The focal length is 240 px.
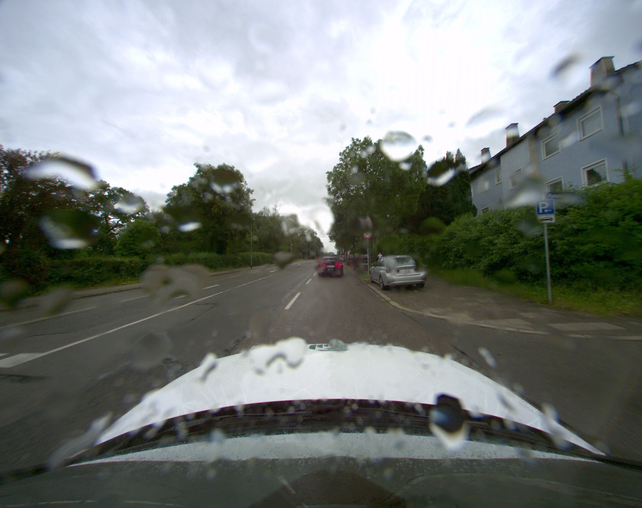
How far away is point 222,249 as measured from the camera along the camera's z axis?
1325 inches

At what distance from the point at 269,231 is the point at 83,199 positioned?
4225 centimetres

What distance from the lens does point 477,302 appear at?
22.8ft

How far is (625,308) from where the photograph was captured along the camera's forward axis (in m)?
5.55

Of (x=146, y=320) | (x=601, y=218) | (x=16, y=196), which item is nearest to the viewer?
(x=146, y=320)

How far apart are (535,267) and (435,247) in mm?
6588

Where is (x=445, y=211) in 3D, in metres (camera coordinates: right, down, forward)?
(8.90, -3.03, 17.78)

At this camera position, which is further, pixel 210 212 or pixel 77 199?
pixel 210 212

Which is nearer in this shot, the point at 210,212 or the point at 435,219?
the point at 435,219

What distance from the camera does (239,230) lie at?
99.7ft

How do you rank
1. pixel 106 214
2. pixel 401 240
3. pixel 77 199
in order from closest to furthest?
1. pixel 77 199
2. pixel 401 240
3. pixel 106 214

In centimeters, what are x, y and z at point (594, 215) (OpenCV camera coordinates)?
(720, -97, 644)

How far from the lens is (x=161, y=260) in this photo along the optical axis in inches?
767

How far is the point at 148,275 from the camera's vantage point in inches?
718

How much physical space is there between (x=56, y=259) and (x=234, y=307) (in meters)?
13.8

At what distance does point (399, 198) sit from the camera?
17479 mm

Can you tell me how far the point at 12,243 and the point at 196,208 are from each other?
17130mm

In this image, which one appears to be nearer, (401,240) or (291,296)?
(291,296)

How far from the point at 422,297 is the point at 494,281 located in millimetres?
3250

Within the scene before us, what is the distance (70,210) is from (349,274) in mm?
16845

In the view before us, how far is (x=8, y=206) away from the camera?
33.4 feet

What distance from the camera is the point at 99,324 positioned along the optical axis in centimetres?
562

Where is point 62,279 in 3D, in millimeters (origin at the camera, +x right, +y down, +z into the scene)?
(-14064, 1418, 12820)
